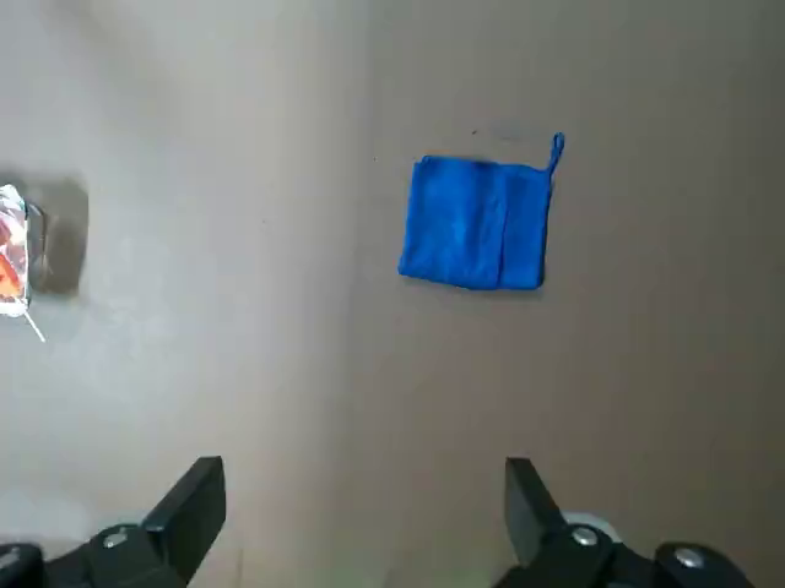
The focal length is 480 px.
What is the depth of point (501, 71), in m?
0.553
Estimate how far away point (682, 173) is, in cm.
56.3
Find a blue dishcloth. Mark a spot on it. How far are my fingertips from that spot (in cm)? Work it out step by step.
Where the fingertips would meet: pixel (368, 462), depth ≈ 15.6 cm
Blue dishcloth: pixel (478, 213), depth ≈ 57.1 cm
Forward = object depth − fingertip depth = 57.1 − 15.6 = 41.5 cm
Right of the fingertips ≈ 11.0 cm
Down from the fingertips ≈ -15.4 cm
Straight-line distance = √(forward² + right² + down²) = √(41.5² + 11.0² + (-15.4)²) = 45.6 cm
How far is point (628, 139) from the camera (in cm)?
55.9
